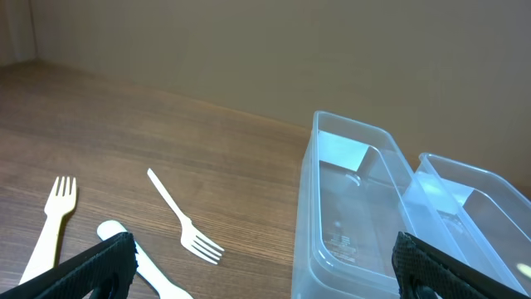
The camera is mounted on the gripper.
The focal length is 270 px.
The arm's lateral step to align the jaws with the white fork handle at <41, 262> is 0.193m to the left.
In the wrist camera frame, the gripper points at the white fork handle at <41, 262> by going down.
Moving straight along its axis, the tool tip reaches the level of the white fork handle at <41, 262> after 0.092m.
